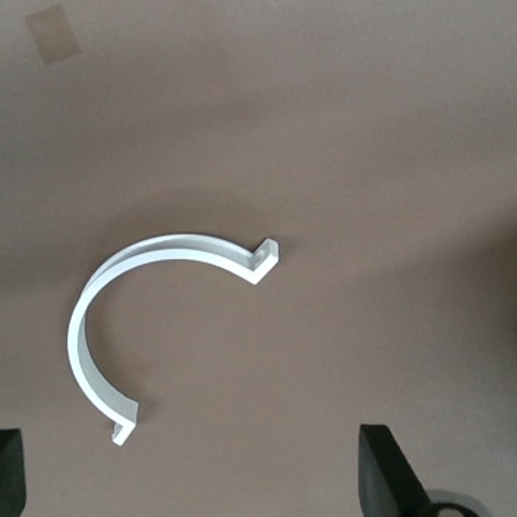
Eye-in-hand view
Where in the image can you see a white curved clip? If it isn't there, say "absent".
(88,371)

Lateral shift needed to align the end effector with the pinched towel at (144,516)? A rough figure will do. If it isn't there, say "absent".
absent

